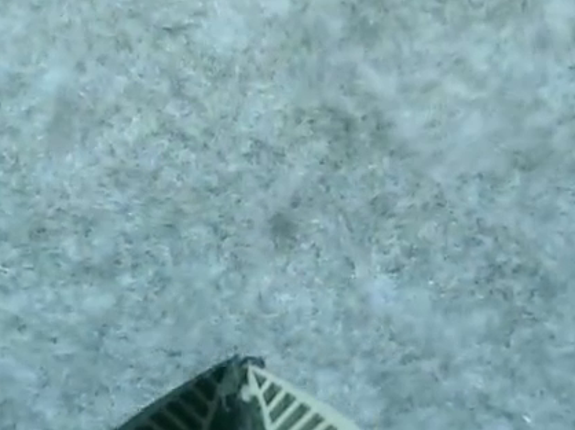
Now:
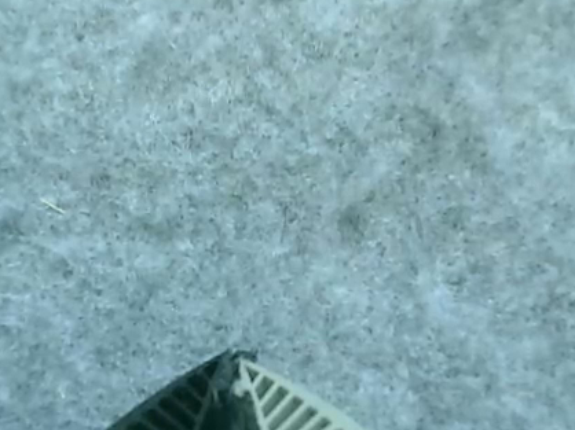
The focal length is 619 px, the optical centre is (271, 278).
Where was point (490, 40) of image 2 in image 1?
[382, 27]
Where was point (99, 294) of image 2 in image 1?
[55, 342]
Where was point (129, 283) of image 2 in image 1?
[82, 326]
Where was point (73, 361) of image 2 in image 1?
[41, 411]
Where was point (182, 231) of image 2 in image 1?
[122, 267]
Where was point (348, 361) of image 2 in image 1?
[303, 366]
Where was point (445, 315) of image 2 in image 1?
[388, 303]
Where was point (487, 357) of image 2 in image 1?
[439, 338]
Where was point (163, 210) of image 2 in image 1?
[101, 251]
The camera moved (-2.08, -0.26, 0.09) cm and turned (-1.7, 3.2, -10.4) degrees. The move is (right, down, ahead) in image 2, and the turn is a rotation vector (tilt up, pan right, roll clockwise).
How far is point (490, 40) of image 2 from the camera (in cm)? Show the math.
Same point in image 1: (382, 27)
Lens distortion: small
Without the rotation = (382, 27) rotated by (1.7, -3.2, 10.4) degrees = (393, 29)
Shift in x = 393 - 490 = -97 px
Pixels from centre = 393 - 271 = 122 px
Depth = (focal length * move right - pixels from centre * move ahead) / shift = (619 * (-2.08) - 122 * 0.09) / (-97) = (-1287.52 - 10.98) / (-97) = -1298.5 / (-97) = 13.4 cm
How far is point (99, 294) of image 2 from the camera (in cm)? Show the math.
Same point in image 1: (55, 342)
Lens distortion: small
Without the rotation = (55, 342) rotated by (1.7, -3.2, 10.4) degrees = (9, 281)
Shift in x = 9 - 99 = -90 px
Pixels from centre = 9 - 271 = -262 px
Depth = (focal length * move right - pixels from centre * move ahead) / shift = (619 * (-2.08) - (-262) * 0.09) / (-90) = (-1287.52 - (-23.58)) / (-90) = -1263.94 / (-90) = 14.0 cm
